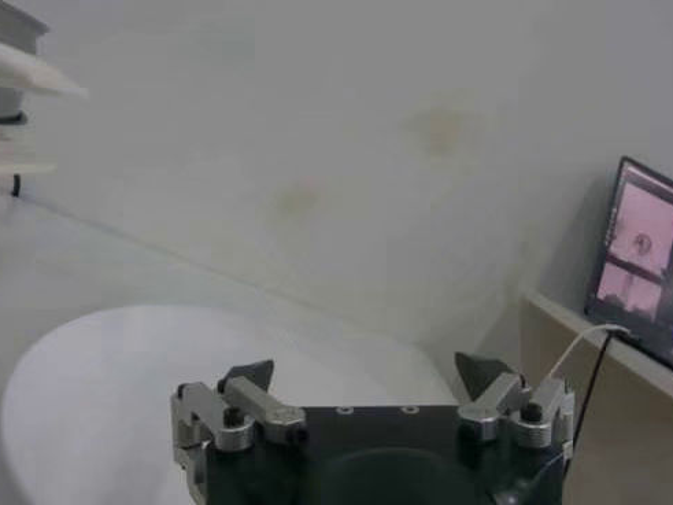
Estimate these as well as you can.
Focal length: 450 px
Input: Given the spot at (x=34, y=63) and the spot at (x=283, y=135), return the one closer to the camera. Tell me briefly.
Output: the spot at (x=34, y=63)
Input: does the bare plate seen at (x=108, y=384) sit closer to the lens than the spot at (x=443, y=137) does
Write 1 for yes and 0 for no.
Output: 1
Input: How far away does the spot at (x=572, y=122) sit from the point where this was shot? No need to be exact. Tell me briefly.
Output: Looks like 712 millimeters.
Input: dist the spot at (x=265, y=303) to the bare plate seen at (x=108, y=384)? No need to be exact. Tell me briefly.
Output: About 325 millimeters.
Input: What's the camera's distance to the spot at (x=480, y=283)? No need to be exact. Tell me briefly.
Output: I'd say 741 millimeters.
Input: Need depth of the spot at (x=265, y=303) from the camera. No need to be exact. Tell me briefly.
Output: 643 millimeters or so.
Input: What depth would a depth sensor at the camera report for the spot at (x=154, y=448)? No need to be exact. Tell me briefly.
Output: Close to 289 millimeters.
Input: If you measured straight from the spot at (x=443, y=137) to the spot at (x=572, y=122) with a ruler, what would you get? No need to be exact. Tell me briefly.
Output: It's about 216 millimeters.
